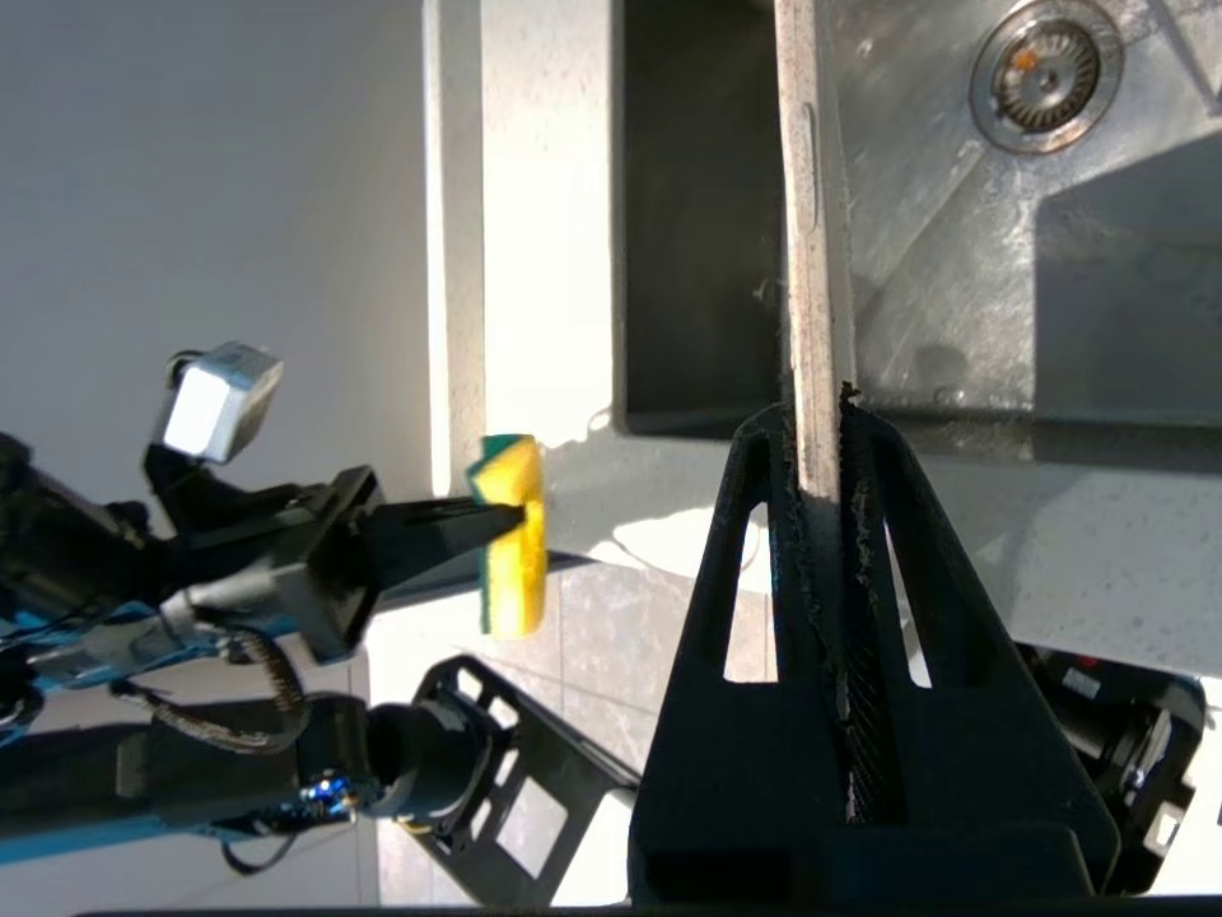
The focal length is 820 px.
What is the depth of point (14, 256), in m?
0.51
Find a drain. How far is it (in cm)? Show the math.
Pixel: (1045, 78)
Opposite edges: (973, 76), (1119, 76)
Apparent size = 1119 - 973 = 146 px
Physical size ≈ 11.1 cm
Distance = focal length × physical size / apparent size = 820 × 11.1 / 146 = 62.3 cm
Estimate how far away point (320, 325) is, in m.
0.65
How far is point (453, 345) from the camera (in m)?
0.71
